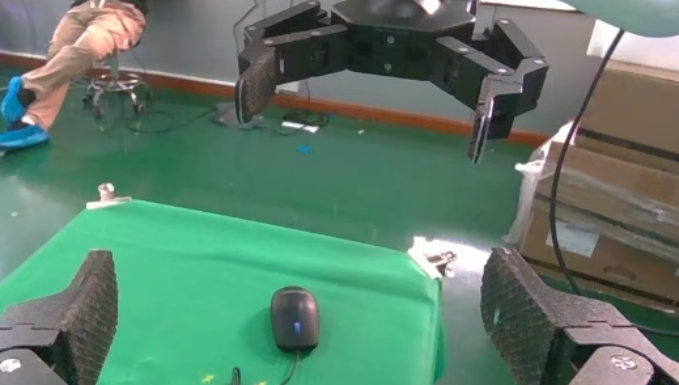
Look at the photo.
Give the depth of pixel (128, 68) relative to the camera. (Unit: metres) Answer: 3.658 metres
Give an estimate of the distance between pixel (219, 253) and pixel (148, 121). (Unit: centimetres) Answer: 256.6 centimetres
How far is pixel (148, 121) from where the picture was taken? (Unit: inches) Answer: 125.7 inches
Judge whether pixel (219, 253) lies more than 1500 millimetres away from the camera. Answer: No
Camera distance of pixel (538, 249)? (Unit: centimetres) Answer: 209.9 centimetres
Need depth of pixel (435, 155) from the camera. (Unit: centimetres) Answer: 312.4 centimetres
